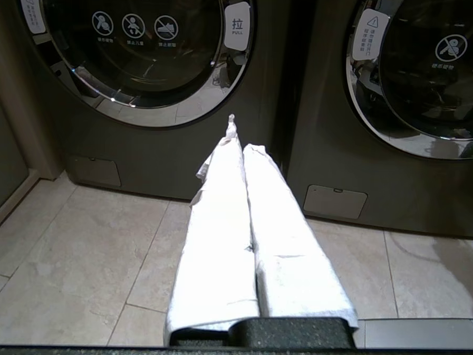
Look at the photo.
Would the white printed label @ (370, 29) make it through a 3 cm-wide passage?
Options: Yes | No
-> No
Work out how far the white printed label @ (370, 29) is from the camera's viewpoint.
Options: 41 cm | 24 cm | 68 cm | 15 cm
-> 68 cm
